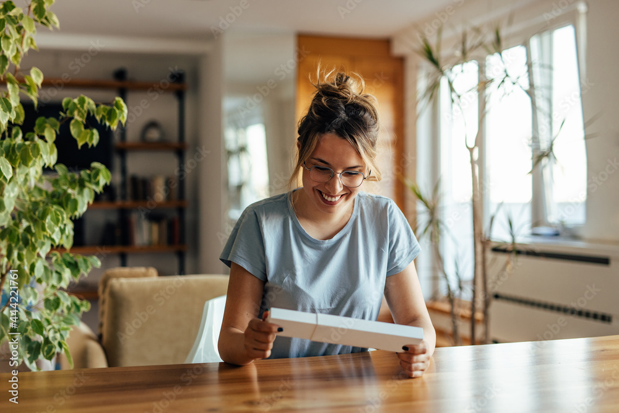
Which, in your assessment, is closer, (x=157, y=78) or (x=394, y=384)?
(x=394, y=384)

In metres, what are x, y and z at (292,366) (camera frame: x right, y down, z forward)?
(-0.03, 0.33, 1.16)

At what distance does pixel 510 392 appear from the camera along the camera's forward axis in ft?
3.34

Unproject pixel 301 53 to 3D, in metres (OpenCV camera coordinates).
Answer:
(-0.07, -1.37, 5.02)

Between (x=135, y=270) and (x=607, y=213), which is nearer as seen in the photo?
(x=135, y=270)

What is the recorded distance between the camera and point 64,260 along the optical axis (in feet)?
5.87

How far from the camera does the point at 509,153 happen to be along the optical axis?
4.20 m

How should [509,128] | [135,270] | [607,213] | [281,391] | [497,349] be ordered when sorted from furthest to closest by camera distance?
[509,128] > [607,213] > [135,270] > [497,349] > [281,391]

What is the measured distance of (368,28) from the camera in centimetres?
493

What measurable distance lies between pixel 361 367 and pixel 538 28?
3394mm

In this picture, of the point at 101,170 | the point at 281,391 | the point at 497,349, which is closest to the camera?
the point at 281,391

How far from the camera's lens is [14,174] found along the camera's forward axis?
160cm

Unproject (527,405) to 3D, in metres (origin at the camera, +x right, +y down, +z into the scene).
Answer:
(0.37, 0.34, 0.96)

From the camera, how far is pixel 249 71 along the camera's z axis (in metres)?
4.93

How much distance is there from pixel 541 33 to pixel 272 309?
138 inches

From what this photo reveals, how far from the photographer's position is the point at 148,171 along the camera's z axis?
19.3ft

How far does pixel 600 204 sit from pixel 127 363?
2.77 meters

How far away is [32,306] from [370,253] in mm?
1097

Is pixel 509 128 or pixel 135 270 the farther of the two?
pixel 509 128

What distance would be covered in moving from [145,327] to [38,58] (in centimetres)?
426

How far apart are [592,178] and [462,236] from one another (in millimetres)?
1620

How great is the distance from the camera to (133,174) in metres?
5.78

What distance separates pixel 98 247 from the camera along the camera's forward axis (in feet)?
18.0
